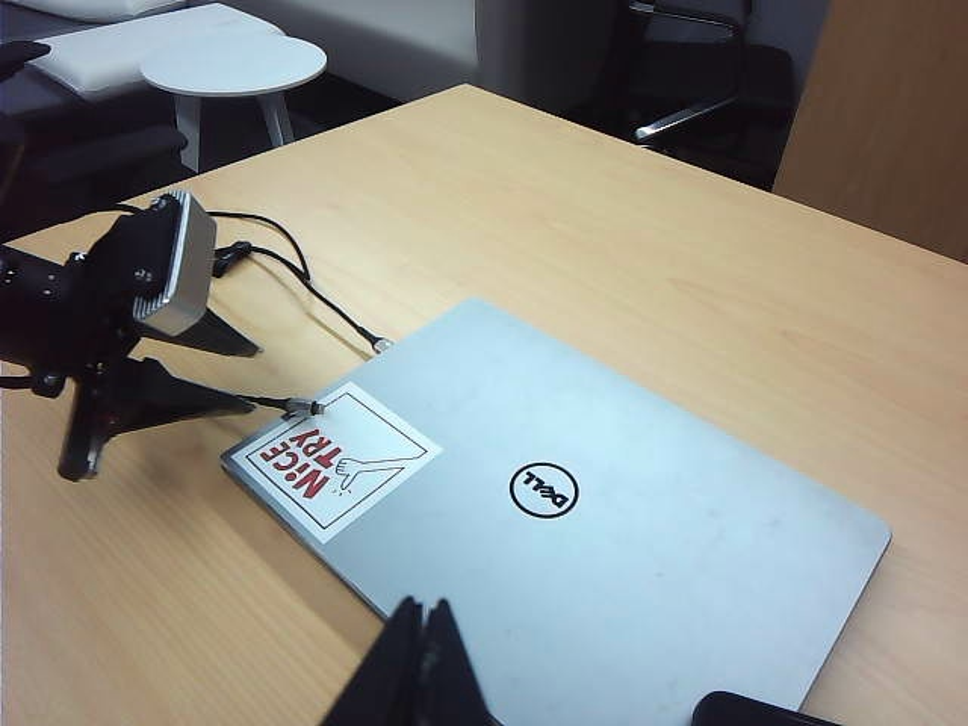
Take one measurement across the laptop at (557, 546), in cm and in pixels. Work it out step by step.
Physical size ≈ 31.8 cm
Opposite edges: (305, 408), (811, 685)
Size in pixels = √((811 − 305)² + (685 − 408)²) = 577 px
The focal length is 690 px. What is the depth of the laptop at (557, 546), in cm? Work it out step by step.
Distance from the camera = focal length × physical size / size in pixels = 690 × 31.8 / 577 = 38.0 cm
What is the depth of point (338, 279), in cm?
59.3
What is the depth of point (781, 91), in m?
1.90
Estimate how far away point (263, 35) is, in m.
2.20
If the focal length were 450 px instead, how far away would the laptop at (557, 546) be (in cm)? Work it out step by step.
Distance from the camera = focal length × physical size / size in pixels = 450 × 31.8 / 577 = 24.8 cm
